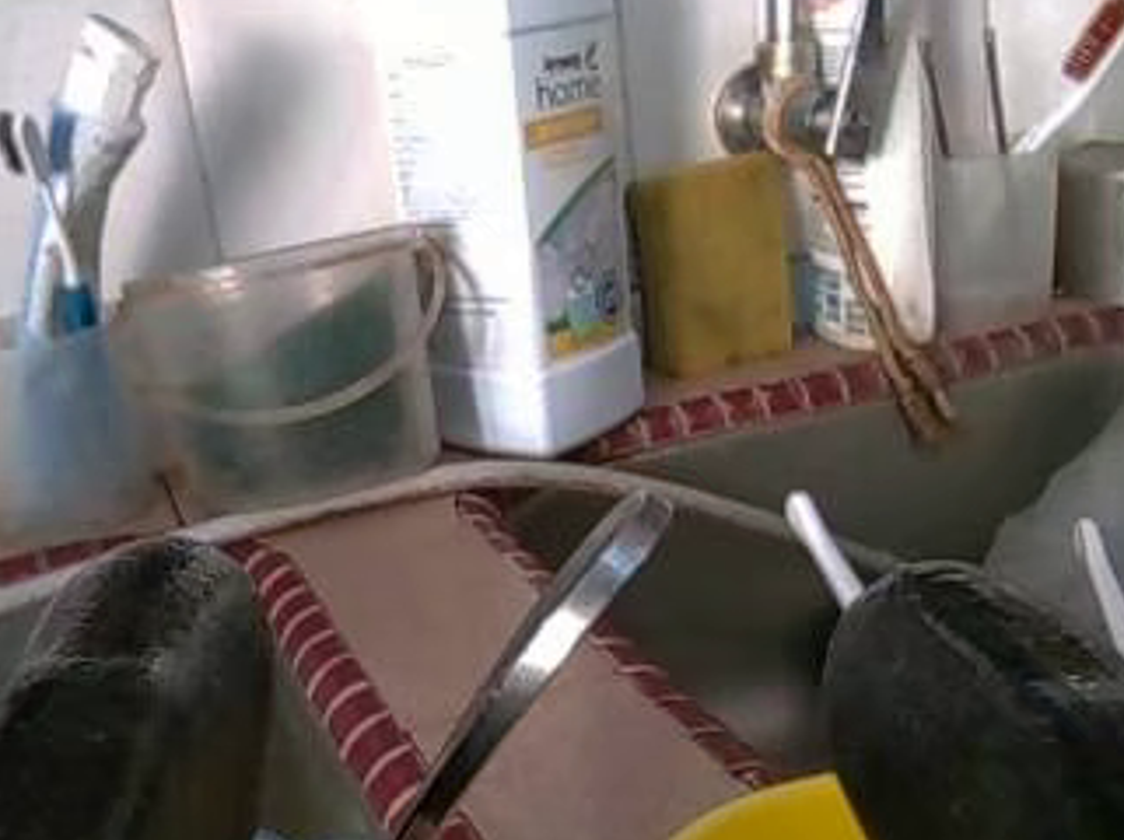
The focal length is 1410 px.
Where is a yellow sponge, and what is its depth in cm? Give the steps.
Pixel: (712, 218)
Edges: (702, 164), (728, 362)
Size in the image = sqrt((728 - 702)^2 + (362 - 164)^2) = 200 px
Physical size: about 9.0 cm
Depth = focal length * physical size / size in the image = 1410 * 9.0 / 200 = 63.5 cm
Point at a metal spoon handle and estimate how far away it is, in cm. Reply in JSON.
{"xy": [565, 607], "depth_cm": 12.3}
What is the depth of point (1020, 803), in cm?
7.4
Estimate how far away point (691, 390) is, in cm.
62.8
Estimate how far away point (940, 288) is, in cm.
65.0
